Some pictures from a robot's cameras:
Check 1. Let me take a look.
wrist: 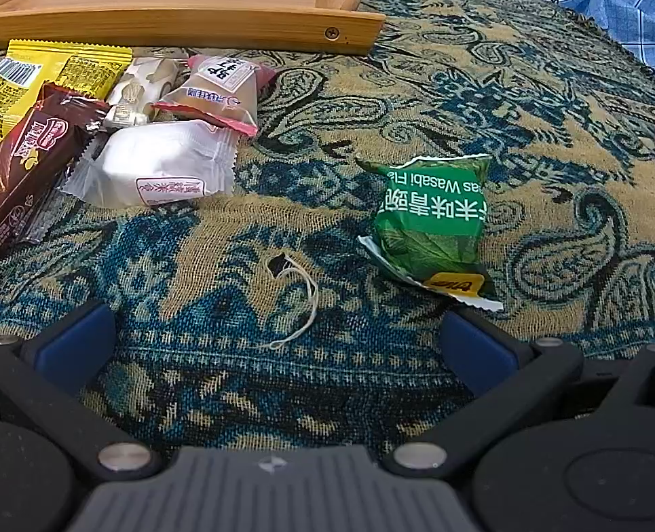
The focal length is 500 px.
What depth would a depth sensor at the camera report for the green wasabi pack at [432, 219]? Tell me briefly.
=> 0.156 m from the camera.
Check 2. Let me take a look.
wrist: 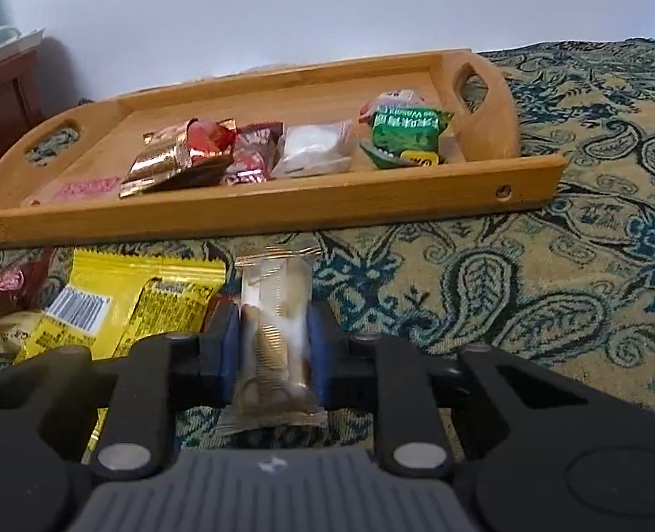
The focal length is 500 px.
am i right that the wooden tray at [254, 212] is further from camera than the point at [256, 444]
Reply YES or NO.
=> YES
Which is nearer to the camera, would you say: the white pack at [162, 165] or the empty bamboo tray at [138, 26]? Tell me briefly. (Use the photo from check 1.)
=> The white pack is closer.
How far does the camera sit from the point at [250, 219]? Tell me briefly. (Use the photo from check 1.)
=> The depth is 0.175 m.
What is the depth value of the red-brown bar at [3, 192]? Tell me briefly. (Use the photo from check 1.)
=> Around 0.149 m.
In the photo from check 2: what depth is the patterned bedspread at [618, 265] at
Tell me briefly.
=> That's 0.193 m.
